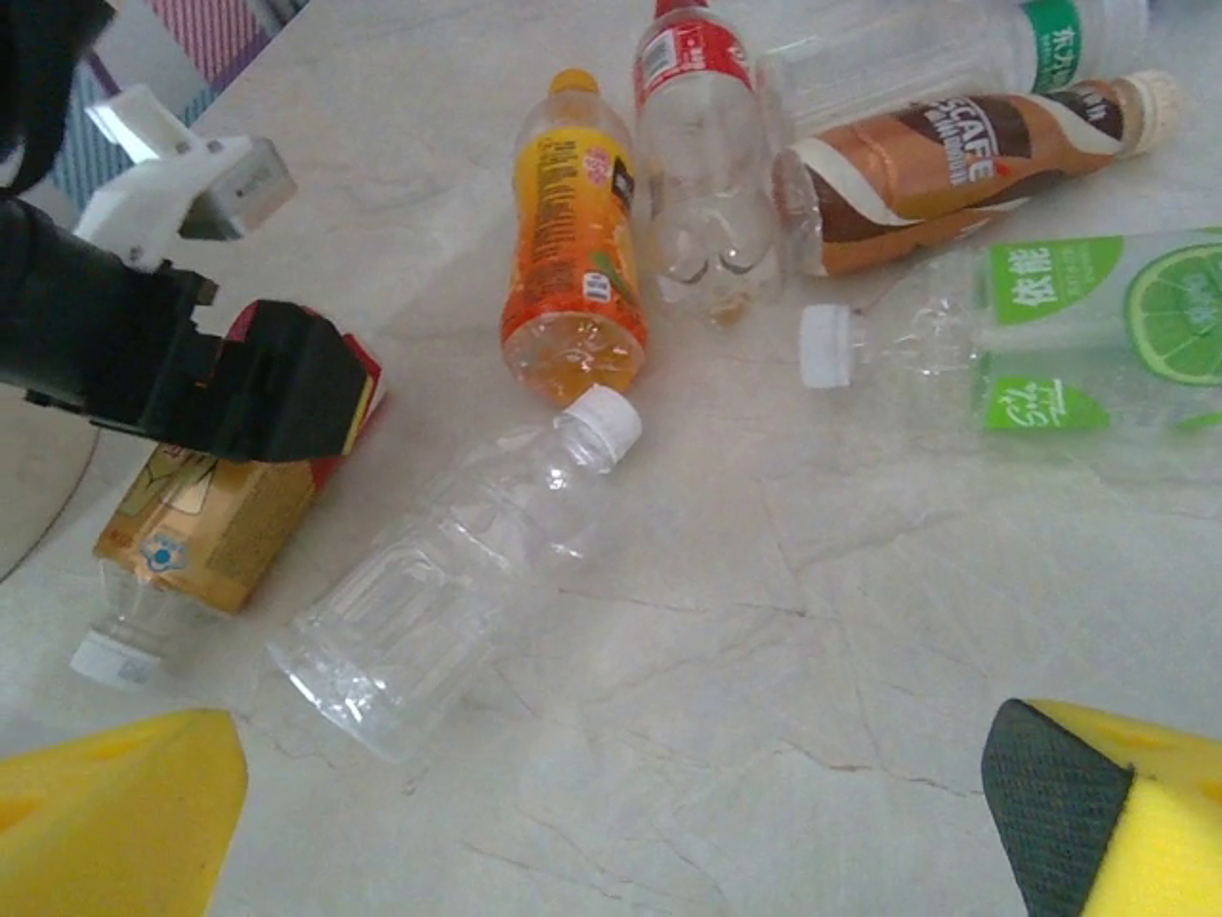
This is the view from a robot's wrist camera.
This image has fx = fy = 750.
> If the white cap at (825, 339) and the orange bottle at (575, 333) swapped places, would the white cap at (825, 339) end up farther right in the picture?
no
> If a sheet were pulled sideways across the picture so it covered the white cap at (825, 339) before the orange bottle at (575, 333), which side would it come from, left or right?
right
